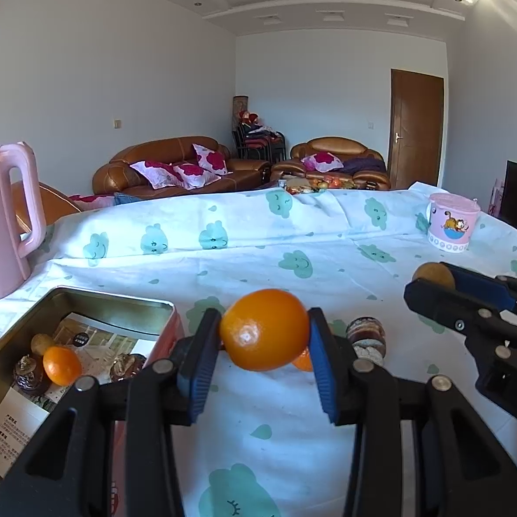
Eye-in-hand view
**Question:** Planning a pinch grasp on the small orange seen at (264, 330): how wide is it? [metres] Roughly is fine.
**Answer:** 0.04 metres

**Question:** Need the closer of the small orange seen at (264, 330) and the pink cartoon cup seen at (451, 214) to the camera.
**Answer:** the small orange

